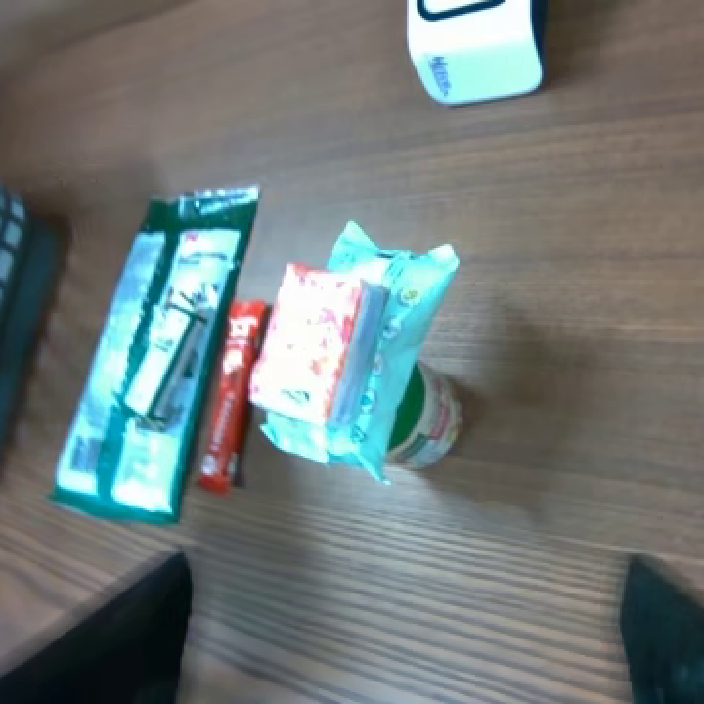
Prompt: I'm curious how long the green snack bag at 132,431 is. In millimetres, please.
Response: Approximately 295 mm.

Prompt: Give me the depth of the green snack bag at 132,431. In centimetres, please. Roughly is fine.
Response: The camera is 52 cm from the green snack bag at 132,431.

